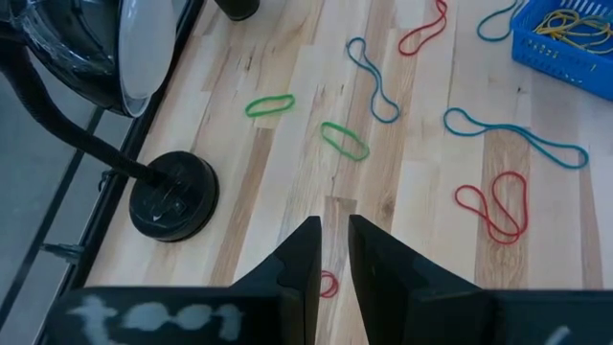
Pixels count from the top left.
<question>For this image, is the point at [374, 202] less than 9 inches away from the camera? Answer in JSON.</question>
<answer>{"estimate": false}</answer>
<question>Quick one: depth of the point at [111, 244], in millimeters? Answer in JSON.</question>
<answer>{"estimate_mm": 445}</answer>
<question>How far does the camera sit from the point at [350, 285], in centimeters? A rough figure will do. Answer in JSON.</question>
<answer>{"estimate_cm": 34}</answer>
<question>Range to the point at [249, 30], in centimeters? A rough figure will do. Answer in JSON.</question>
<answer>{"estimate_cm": 53}</answer>
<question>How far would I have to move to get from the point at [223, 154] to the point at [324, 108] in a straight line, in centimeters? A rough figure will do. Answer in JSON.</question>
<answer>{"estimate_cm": 16}</answer>
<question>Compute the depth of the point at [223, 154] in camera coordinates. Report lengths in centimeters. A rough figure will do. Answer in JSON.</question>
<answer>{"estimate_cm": 45}</answer>
